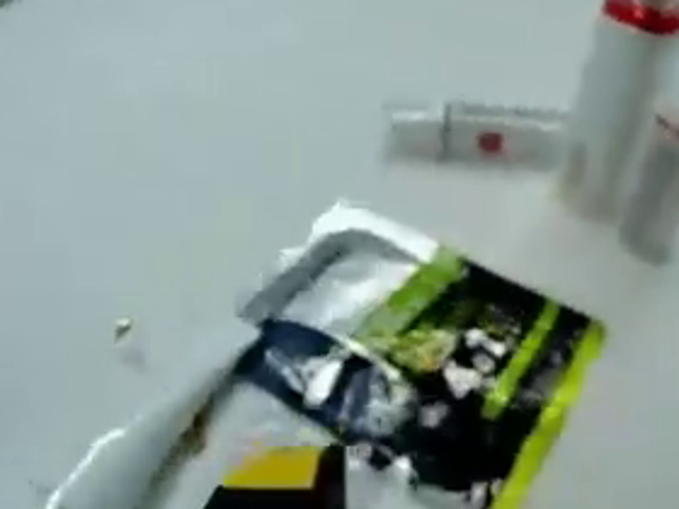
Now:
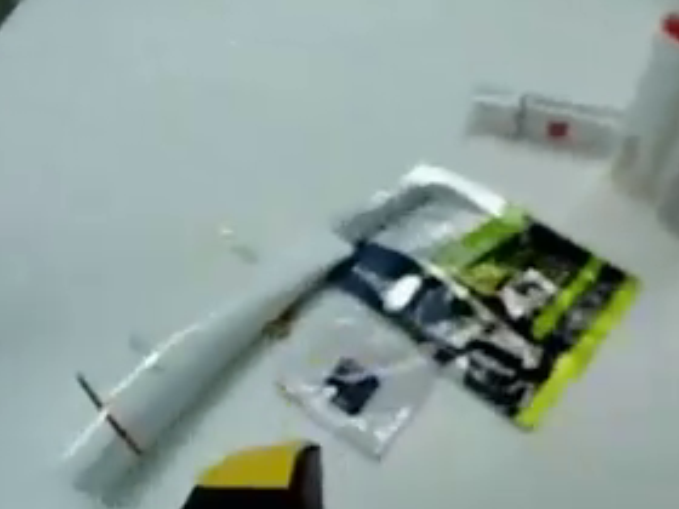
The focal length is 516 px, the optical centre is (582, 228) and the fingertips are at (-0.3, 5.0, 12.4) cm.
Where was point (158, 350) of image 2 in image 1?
[64, 485]
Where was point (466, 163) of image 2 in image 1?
[387, 198]
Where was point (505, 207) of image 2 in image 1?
[436, 250]
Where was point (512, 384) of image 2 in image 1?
[469, 487]
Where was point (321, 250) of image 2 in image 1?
[226, 338]
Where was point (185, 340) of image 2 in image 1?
[93, 468]
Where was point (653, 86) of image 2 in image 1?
[600, 81]
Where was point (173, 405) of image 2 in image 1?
out of view
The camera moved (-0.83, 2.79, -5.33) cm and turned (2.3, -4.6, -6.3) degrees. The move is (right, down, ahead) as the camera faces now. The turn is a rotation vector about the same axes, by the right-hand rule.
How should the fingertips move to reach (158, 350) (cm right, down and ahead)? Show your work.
In image 1: (64, 485)
Lens distortion: too large to triangulate
Depth by eye: about 15.4 cm
Right of the camera: about -17.4 cm
Down from the camera: about 5.0 cm
From the fingertips = (right, down, depth) - fingertips = (-17.4, 5.0, 15.4) - (-0.3, 5.0, 12.4) = (-17.1, 0.0, 3.0) cm
Between the fingers? no
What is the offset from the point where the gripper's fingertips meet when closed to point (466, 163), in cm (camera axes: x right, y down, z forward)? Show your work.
In image 1: (387, 198)
Lens distortion: small
Without the rotation = (387, 198) rotated by (-2.3, 4.6, 6.3) degrees = (437, 201)
Disparity in y = 201 - 163 = 38 px
Pixels from centre = 201 - 228 = -27 px
Depth = (focal length * move down - pixels from centre * move ahead) / disparity = (516 * 2.79 - (-27) * (-5.33)) / 38 = (1439.64 - 143.91) / 38 = 1295.73 / 38 = 34.1 cm
Right of the camera = (x - centre x) * depth / focal length = (466 - 582) * 34.1 / 516 = -7.7 cm
Down from the camera = (y - centre y) * depth / focal length = (163 - 228) * 34.1 / 516 = -4.3 cm
From the fingertips = (right, down, depth) - fingertips = (-7.7, -4.3, 34.1) - (-0.3, 5.0, 12.4) = (-7.4, -9.3, 21.7) cm
Between the fingers? no
